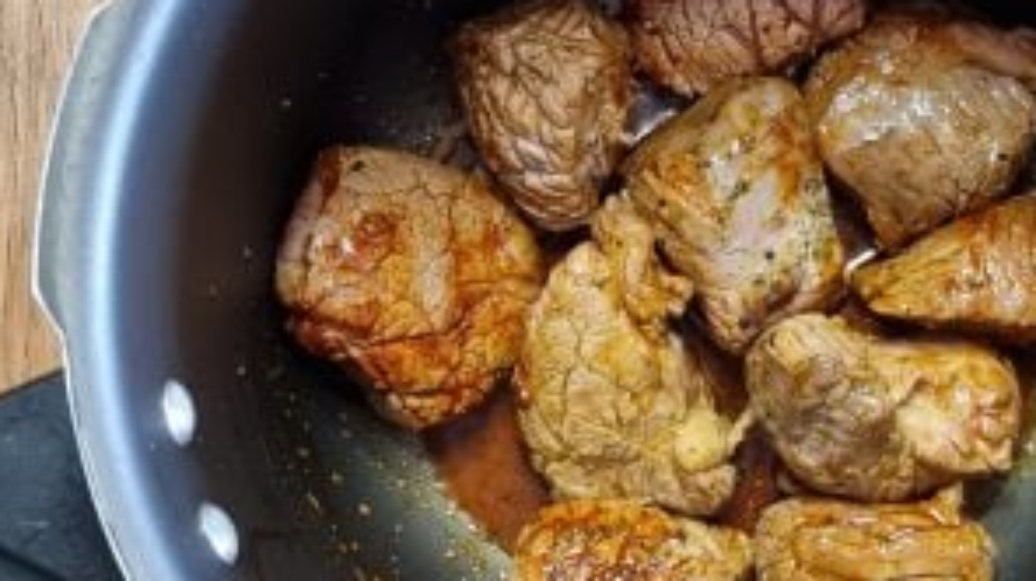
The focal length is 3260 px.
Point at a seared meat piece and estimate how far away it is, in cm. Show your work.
Position in the image: (621, 379)
Opposite edges: (596, 215), (659, 505)
Size in pixels = √((659 - 596)² + (505 - 215)²) = 297 px
Physical size ≈ 5.5 cm
Depth = focal length × physical size / size in pixels = 3260 × 5.5 / 297 = 60.4 cm
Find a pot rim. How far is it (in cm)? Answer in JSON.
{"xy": [131, 400], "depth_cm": 50.7}
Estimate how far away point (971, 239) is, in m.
0.595
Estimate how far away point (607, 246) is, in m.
0.603
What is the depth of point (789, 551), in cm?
59.2
